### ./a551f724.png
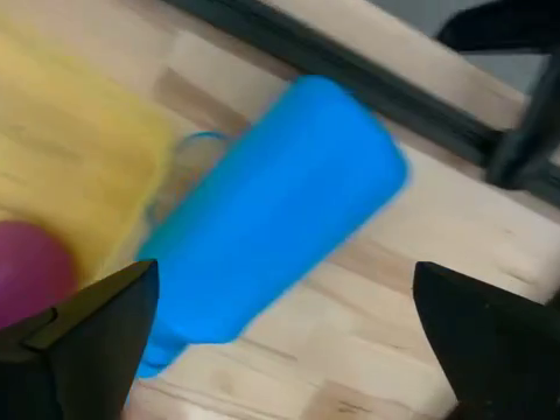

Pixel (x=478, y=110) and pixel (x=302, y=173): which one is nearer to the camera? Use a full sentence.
Comparing pixel (x=478, y=110) and pixel (x=302, y=173), the smaller distance from the camera belongs to pixel (x=302, y=173).

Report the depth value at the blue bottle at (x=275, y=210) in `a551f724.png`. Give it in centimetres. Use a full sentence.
The picture puts the blue bottle at (x=275, y=210) in `a551f724.png` at a depth of 17.5 centimetres.

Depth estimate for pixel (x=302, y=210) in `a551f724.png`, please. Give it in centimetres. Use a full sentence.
The depth of pixel (x=302, y=210) in `a551f724.png` is 17.7 centimetres.

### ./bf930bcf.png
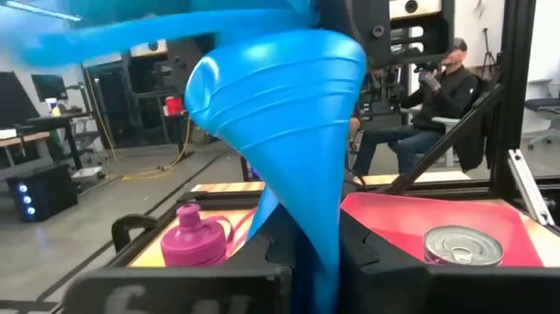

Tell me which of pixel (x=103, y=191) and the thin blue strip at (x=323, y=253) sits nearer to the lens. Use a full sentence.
When pixel (x=103, y=191) and the thin blue strip at (x=323, y=253) are compared by distance to the camera, the closer is the thin blue strip at (x=323, y=253).

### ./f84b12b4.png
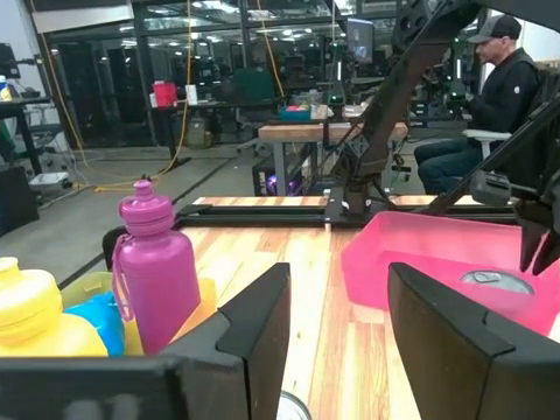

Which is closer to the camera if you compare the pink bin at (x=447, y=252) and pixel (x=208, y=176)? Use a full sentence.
Between pixel (x=208, y=176) and the pink bin at (x=447, y=252), the nearer to the camera turns out to be the pink bin at (x=447, y=252).

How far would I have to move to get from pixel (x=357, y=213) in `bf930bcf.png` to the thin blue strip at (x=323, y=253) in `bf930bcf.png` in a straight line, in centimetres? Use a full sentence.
Going straight from pixel (x=357, y=213) in `bf930bcf.png` to the thin blue strip at (x=323, y=253) in `bf930bcf.png` covers 48.0 centimetres.

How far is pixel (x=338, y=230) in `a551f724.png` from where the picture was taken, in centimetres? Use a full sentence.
Pixel (x=338, y=230) in `a551f724.png` sits 18.7 centimetres from the camera.

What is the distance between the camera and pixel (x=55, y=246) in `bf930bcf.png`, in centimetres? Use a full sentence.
The z-distance from the camera to pixel (x=55, y=246) in `bf930bcf.png` is 231.4 centimetres.

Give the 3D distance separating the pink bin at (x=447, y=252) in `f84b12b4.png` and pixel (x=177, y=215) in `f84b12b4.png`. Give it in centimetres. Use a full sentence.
distance from the pink bin at (x=447, y=252) in `f84b12b4.png` to pixel (x=177, y=215) in `f84b12b4.png` is roughly 54.7 centimetres

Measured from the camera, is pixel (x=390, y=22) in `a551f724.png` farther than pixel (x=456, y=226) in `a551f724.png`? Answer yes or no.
No.

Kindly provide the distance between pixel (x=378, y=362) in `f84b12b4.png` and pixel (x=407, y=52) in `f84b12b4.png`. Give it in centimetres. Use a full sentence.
In the real scene, pixel (x=378, y=362) in `f84b12b4.png` and pixel (x=407, y=52) in `f84b12b4.png` are separated by 39.8 centimetres, point to point.

